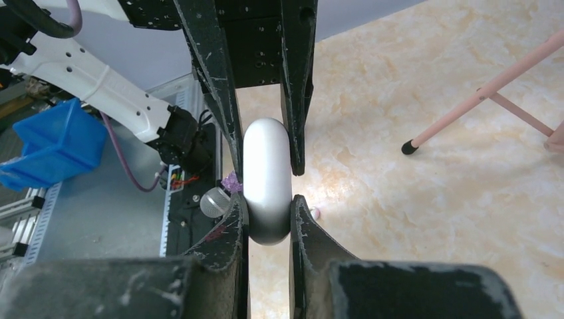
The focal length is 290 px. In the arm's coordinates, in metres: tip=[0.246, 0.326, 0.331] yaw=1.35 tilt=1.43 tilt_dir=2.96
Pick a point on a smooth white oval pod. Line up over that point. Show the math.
Smooth white oval pod: pixel (267, 166)
Spot straight below the gripper: (274, 201)
Error right in the picture ≈ 0.005 m, ignoring height (the point only appears left of the landing spot because of the viewpoint)
Error up in the picture ≈ 0.004 m
Picture right, in the arm's axes = (cos(yaw), sin(yaw)) = (cos(1.35), sin(1.35)) = (0.219, 0.976)
Picture up, in the arm's axes = (-sin(yaw), cos(yaw)) = (-0.976, 0.219)
Move = error right × picture right + error up × picture up = 0.005 × (0.219, 0.976) + 0.004 × (-0.976, 0.219) = (-0.003, 0.006) m
New position = tip + move = (0.246, 0.326) + (-0.003, 0.006) = (0.243, 0.332) m
Distance to move = √((-0.003)² + 0.006²) = 0.007 m
Lined up already (within 0.02 m)? 0.007 < 0.02, so yes
